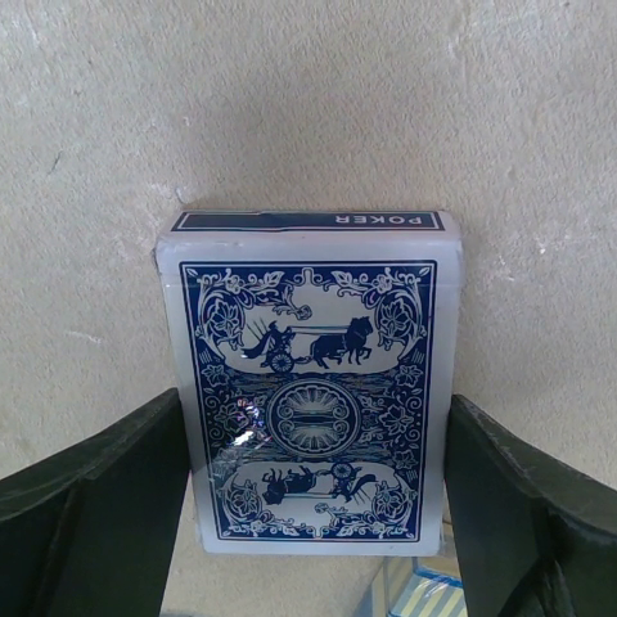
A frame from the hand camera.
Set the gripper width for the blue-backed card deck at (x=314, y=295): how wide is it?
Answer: 6.4 centimetres
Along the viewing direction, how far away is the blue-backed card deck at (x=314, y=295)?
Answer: 12.1 centimetres
